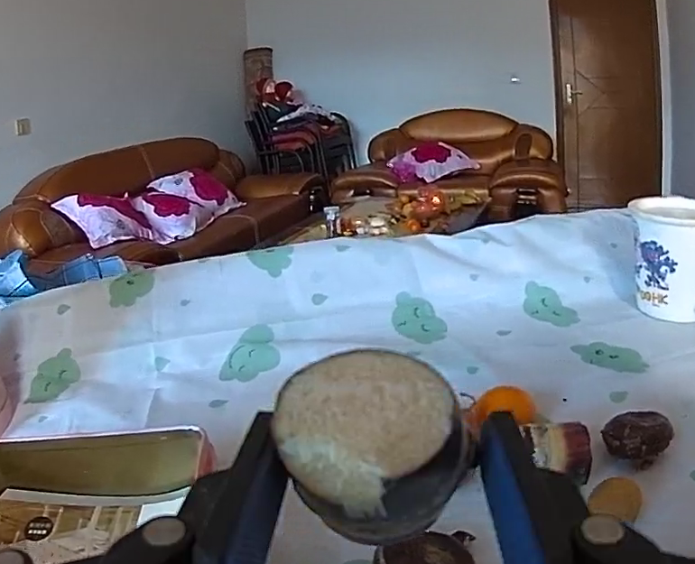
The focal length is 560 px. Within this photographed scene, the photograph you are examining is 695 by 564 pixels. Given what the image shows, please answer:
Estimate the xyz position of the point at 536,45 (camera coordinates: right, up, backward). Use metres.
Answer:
(1.458, 1.865, -3.872)

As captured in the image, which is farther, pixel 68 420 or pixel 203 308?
pixel 203 308

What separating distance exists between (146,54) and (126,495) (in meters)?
3.744

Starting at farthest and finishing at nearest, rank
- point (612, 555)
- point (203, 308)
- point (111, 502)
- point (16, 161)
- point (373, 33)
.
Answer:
point (373, 33), point (16, 161), point (203, 308), point (111, 502), point (612, 555)

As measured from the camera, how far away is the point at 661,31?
350.7cm

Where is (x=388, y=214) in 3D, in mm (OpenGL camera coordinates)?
(168, 279, -2262)

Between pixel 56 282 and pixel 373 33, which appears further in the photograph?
pixel 373 33

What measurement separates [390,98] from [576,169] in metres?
1.615

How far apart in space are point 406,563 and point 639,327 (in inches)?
13.01

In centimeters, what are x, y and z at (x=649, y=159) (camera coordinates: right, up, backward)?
(240.8, 99.8, -388.5)

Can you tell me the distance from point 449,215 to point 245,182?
5.898ft

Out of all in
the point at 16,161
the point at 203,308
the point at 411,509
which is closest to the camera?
the point at 411,509

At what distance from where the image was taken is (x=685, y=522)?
0.690 ft

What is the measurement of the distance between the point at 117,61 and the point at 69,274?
2235 mm

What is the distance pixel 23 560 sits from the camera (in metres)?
0.067

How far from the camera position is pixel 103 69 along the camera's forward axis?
119.32 inches

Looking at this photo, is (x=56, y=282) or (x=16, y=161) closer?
(x=56, y=282)

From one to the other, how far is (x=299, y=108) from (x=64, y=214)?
2.316m

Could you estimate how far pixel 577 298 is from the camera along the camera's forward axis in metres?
0.486

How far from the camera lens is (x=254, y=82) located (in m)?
4.488

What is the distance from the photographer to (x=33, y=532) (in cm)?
24.6

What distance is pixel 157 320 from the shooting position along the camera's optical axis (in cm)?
45.8

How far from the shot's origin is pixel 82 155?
2.941 metres
